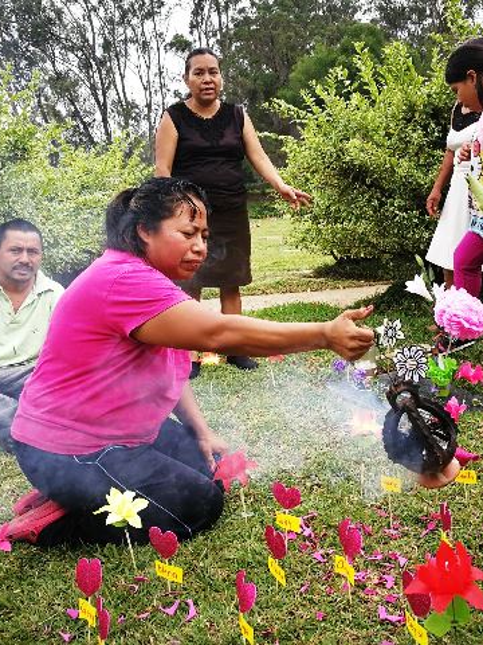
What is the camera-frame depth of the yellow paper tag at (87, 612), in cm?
158.7
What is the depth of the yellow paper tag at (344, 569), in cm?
167.0
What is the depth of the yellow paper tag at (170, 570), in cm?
174.8
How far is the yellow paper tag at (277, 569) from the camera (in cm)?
169.8
